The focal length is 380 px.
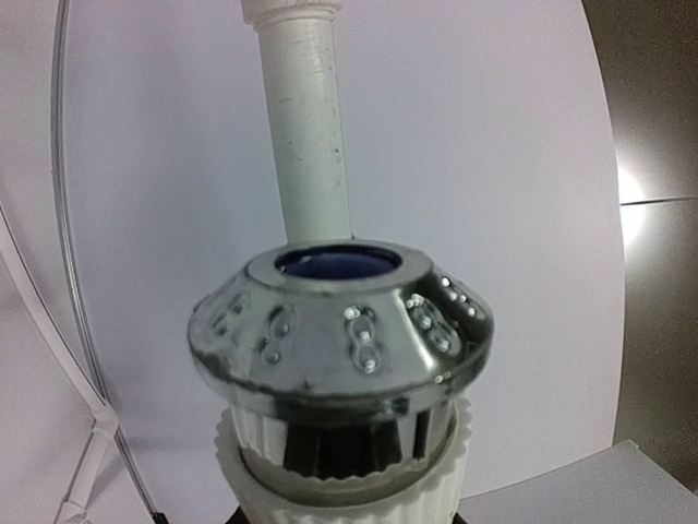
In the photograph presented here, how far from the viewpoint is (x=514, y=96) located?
507 millimetres

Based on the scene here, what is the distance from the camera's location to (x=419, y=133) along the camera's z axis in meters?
0.506

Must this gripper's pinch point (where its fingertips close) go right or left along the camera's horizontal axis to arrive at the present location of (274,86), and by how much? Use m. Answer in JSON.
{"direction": "left", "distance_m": 0.027}

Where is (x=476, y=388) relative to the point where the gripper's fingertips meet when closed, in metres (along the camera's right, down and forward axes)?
(0.213, 0.149, 0.459)

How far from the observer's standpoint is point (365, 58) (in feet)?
1.607

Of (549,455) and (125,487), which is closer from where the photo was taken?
(125,487)

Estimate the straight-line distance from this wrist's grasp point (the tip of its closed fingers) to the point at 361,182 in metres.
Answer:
0.447

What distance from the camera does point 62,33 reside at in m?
0.432

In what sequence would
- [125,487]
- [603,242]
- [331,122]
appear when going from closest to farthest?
[331,122] < [125,487] < [603,242]

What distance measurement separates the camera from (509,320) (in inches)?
21.41

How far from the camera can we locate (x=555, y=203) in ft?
1.739

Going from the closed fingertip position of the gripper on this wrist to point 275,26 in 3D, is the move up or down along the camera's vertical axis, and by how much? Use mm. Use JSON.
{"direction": "up", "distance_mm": 136}

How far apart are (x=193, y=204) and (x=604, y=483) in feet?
2.831

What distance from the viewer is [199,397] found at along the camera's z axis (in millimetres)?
534

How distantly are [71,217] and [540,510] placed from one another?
92.6 centimetres

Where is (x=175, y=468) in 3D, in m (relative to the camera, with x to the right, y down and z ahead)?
(-0.290, 0.360, 0.548)

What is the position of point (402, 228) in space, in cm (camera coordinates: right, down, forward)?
(8.6, -4.8, 51.9)

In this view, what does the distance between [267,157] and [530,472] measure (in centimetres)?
72.2

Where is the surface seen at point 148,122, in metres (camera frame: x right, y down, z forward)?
(-0.285, -0.207, 0.482)

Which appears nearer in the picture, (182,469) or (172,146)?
(172,146)

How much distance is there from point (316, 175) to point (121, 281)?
1.622 feet

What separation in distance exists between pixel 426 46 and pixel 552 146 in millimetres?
253

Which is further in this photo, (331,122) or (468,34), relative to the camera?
(468,34)

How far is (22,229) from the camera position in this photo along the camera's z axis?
1.188 ft

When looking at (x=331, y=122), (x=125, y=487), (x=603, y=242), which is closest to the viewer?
(x=331, y=122)

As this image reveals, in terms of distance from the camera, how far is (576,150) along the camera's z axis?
524 mm

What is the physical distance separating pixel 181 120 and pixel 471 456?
2.346ft
